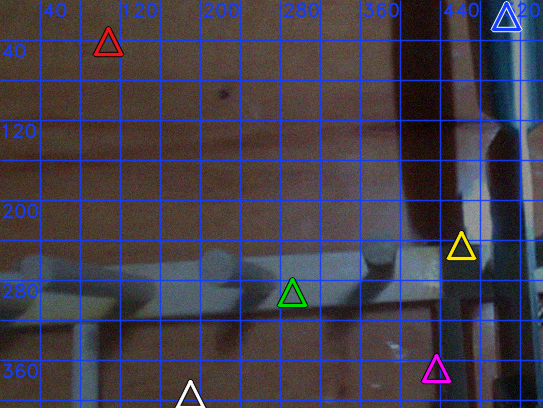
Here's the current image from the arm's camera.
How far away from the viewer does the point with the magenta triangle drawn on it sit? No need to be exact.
29 centimeters from the camera.
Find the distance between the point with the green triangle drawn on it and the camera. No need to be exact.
Its depth is about 29 centimeters.
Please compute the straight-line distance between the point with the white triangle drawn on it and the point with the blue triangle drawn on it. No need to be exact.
About 19 centimeters apart.
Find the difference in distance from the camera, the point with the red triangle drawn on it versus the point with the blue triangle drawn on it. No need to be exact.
Looks like 15 centimeters.
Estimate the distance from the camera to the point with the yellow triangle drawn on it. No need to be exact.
About 28 centimeters from the camera.
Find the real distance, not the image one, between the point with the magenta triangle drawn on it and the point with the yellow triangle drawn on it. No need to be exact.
About 5 centimeters apart.
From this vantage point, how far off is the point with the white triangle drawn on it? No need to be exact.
Approximately 31 centimeters.
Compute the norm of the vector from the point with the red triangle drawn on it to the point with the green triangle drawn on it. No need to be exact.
Roughly 13 centimeters.
